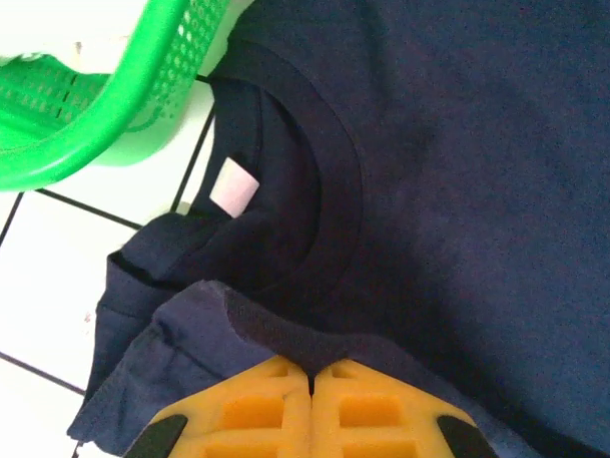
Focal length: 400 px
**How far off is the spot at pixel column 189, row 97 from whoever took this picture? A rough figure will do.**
about 25 centimeters

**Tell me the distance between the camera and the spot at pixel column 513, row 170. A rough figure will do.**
about 22 centimeters

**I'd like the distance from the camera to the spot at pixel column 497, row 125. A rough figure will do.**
about 22 centimeters

